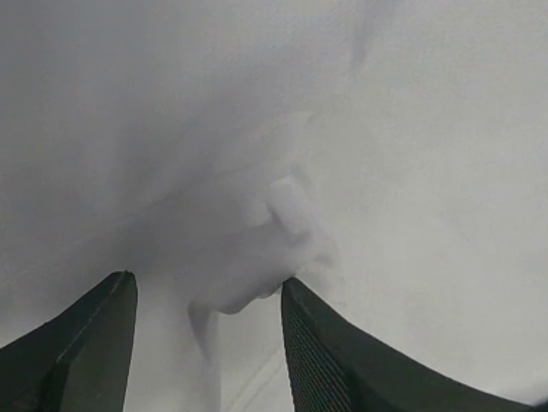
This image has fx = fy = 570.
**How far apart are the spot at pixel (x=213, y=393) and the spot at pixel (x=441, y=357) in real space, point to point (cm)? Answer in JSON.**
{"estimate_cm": 8.4}

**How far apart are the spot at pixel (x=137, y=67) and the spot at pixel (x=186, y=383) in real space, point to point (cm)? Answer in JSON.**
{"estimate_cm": 11.0}

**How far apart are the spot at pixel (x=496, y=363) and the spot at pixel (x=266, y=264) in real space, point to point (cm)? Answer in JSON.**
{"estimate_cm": 11.2}

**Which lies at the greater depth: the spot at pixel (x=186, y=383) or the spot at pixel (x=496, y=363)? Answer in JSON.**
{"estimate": "spot at pixel (x=496, y=363)"}

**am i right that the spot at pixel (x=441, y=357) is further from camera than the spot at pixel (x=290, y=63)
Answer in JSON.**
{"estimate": true}

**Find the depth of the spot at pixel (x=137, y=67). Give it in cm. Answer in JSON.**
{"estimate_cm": 12.5}

